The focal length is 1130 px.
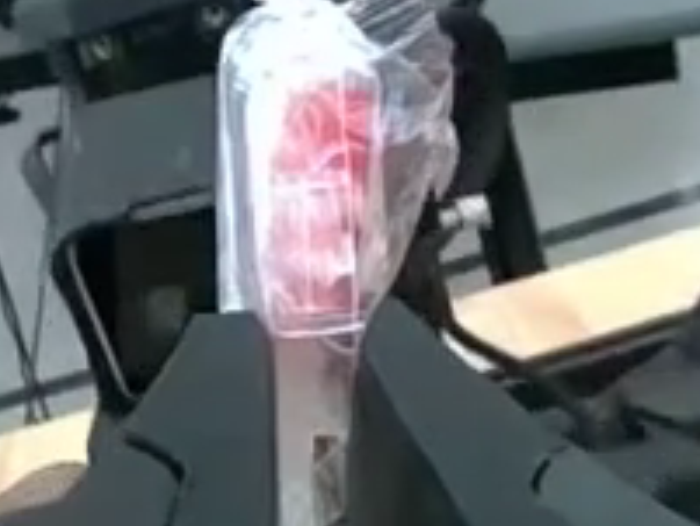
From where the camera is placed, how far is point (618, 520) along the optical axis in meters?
0.07

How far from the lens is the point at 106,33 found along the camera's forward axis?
0.763ft

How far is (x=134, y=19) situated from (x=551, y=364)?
1.293 ft

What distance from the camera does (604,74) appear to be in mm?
873

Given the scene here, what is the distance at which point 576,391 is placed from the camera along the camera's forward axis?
562mm

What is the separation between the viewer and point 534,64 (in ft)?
2.84

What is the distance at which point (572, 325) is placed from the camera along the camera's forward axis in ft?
2.06

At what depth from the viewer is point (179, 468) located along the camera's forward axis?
0.07 metres

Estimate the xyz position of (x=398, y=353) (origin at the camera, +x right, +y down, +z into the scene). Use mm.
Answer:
(4, 7, 95)

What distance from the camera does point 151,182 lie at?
0.19m

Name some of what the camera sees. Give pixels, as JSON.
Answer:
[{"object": "clear-wrapped stick", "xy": [311, 168]}]

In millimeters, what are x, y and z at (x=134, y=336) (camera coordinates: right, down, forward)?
(-38, 13, 198)
